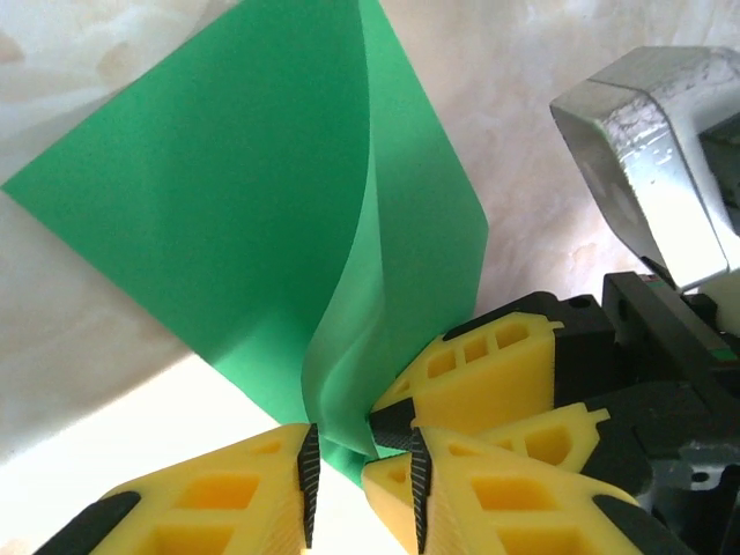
| fingertips to the green sheet seen at column 271, row 190 | 0.065 metres |
